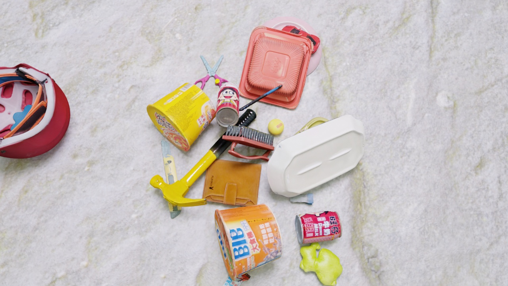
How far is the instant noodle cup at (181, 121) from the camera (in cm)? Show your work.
Endpoints: (147, 106), (189, 148)
True span ≈ 14.1 cm
Span in pixels = √((189 − 147)² + (148 − 106)²) = 59 px
Focal length ≈ 360 px
Distance from the camera = focal length × true span ÷ span in pixels = 360 × 14.1 ÷ 59 = 86.0 cm
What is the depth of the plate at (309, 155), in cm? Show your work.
Endpoints: (267, 178), (364, 132)
True span ≈ 24.4 cm
Span in pixels = √((364 − 267)² + (178 − 132)²) = 107 px
Distance from the camera = focal length × true span ÷ span in pixels = 360 × 24.4 ÷ 107 = 82.1 cm
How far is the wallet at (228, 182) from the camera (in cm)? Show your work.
Endpoints: (204, 179), (259, 186)
True span ≈ 12.9 cm
Span in pixels = √((259 − 204)² + (186 − 179)²) = 55 px
Distance from the camera = focal length × true span ÷ span in pixels = 360 × 12.9 ÷ 55 = 84.4 cm
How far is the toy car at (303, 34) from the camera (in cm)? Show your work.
Endpoints: (285, 25), (316, 50)
True span ≈ 10.3 cm
Span in pixels = √((316 − 285)² + (50 − 25)²) = 40 px
Distance from the camera = focal length × true span ÷ span in pixels = 360 × 10.3 ÷ 40 = 92.7 cm
